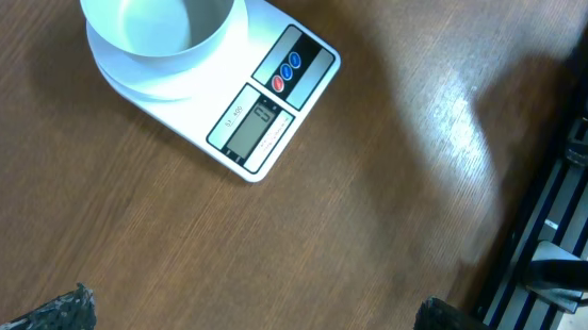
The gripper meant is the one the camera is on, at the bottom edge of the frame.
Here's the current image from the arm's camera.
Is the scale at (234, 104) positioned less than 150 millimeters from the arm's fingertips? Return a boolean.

False

